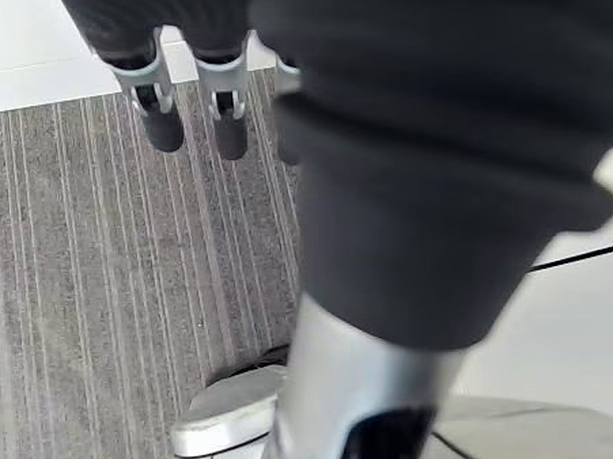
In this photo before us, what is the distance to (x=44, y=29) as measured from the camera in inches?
18.83

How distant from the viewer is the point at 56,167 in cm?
58.8

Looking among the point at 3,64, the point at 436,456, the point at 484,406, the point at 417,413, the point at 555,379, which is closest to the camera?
the point at 417,413

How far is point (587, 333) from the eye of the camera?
0.311 metres

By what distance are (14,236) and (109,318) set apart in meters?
0.182

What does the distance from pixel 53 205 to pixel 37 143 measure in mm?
102

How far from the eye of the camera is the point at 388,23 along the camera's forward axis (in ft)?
0.164

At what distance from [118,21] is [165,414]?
1.853 feet

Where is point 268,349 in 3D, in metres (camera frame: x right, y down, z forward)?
(-0.052, 0.164, 0.575)

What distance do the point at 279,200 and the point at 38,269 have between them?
0.352 metres

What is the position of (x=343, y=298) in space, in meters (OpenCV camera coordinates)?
(0.006, 0.011, 0.067)

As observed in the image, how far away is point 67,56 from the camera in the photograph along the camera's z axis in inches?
20.83

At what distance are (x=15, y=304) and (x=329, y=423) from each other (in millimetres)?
632

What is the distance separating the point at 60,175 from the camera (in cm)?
58.7

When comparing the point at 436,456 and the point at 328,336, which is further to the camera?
the point at 436,456

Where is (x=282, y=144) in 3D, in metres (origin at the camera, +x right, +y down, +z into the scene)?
(-0.004, -0.014, 0.068)

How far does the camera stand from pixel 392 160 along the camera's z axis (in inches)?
2.12

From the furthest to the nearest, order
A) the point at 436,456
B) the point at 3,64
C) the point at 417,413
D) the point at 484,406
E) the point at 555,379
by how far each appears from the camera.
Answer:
the point at 3,64 → the point at 555,379 → the point at 484,406 → the point at 436,456 → the point at 417,413

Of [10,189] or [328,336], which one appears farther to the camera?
[10,189]

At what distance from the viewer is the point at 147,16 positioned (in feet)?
0.290

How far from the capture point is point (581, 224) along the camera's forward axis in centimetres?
6.3

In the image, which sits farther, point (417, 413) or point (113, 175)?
point (113, 175)

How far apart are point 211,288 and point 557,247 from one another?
41.9 centimetres
